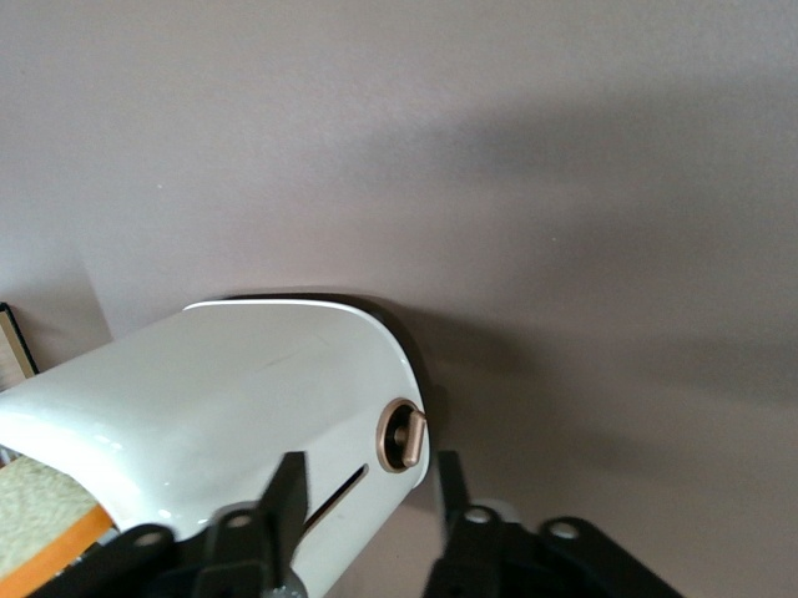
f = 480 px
Can you see the small round knob?
=> yes
